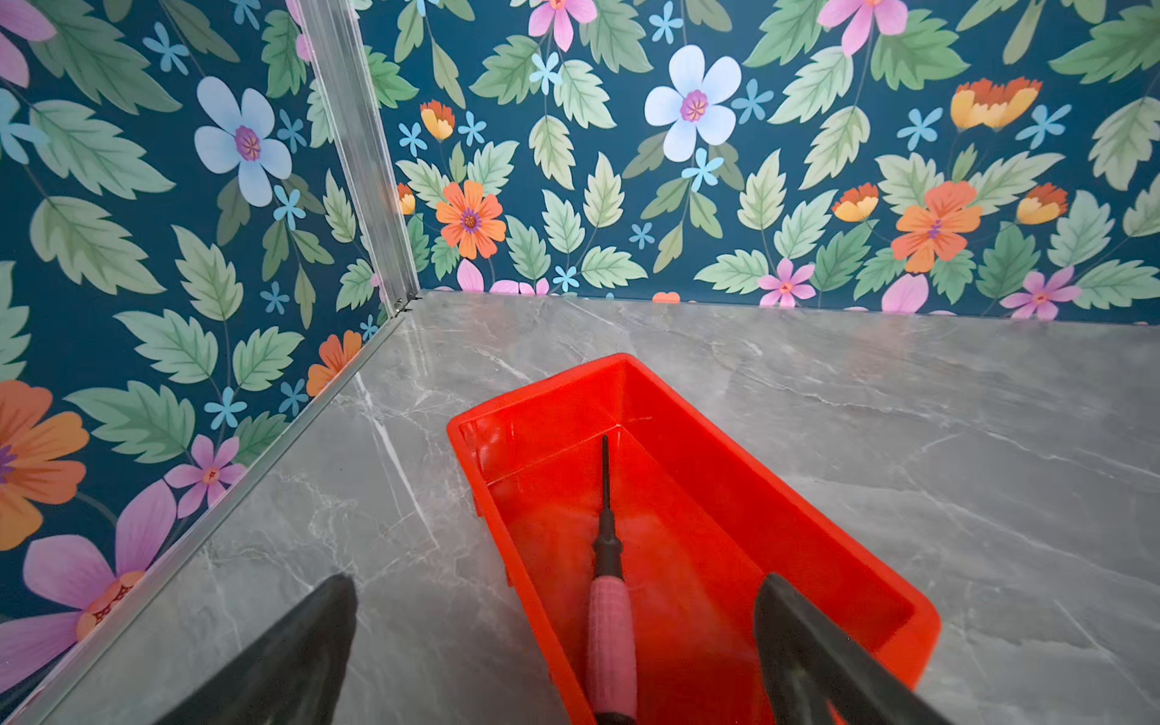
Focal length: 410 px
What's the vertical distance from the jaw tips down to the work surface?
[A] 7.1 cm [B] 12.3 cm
[B] 12.3 cm
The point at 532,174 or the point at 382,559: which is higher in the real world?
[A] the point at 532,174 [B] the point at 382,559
[A] the point at 532,174
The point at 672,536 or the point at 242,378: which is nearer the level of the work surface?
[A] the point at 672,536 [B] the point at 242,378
[A] the point at 672,536
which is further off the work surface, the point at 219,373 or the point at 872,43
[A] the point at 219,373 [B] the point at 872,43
[B] the point at 872,43
